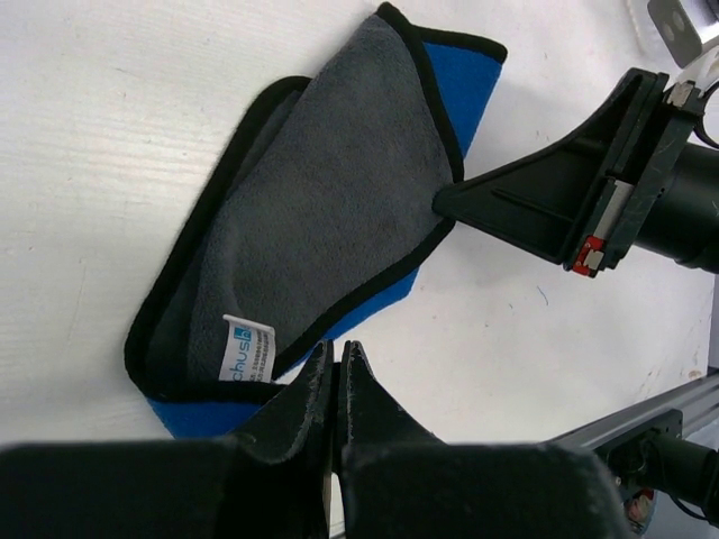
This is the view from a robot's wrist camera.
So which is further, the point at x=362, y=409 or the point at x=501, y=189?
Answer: the point at x=501, y=189
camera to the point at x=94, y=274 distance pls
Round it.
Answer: roughly 0.18 meters
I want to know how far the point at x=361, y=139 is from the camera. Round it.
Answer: roughly 0.24 meters
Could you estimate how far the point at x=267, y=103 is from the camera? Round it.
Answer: roughly 0.22 meters
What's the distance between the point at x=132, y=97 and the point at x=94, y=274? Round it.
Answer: roughly 0.08 meters
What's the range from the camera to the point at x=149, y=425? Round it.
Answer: roughly 0.20 meters
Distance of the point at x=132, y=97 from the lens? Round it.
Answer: roughly 0.19 meters
